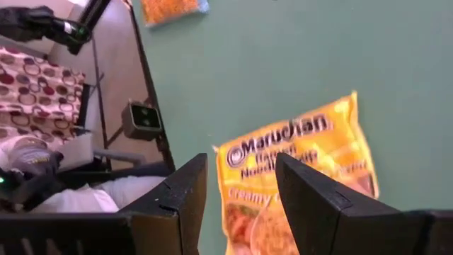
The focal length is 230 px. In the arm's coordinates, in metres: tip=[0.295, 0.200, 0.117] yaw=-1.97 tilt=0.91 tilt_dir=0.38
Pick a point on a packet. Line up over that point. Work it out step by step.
Packet: pixel (325, 152)
Where the gripper would land: (331, 175)
Error right in the picture ≈ 0.002 m
Error up in the picture ≈ 0.017 m
Picture right, in the arm's axes = (cos(yaw), sin(yaw)) = (cos(-1.97), sin(-1.97)) = (-0.389, -0.921)
Picture up, in the arm's axes = (-sin(yaw), cos(yaw)) = (0.921, -0.389)
Move = error right × picture right + error up × picture up = 0.002 × (-0.389, -0.921) + 0.017 × (0.921, -0.389) = (0.015, -0.008) m
New position = tip + move = (0.295, 0.200) + (0.015, -0.008) = (0.310, 0.192) m
Length of the move = √(0.015² + (-0.008)²) = 0.017 m
Lined up before the move (within 0.02 m)? 0.017 < 0.02, so yes
